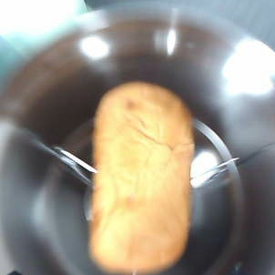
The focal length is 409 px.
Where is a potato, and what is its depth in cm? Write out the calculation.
Location: (139, 176)
Endpoints: (138, 274), (145, 82)
Apparent span = sqrt((145 - 138)^2 + (274 - 82)^2) = 192 px
Physical span: about 8.7 cm
Distance = focal length * physical span / apparent span = 409 * 8.7 / 192 = 18.5 cm
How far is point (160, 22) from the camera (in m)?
0.17
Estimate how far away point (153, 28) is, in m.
0.18
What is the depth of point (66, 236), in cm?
21.6
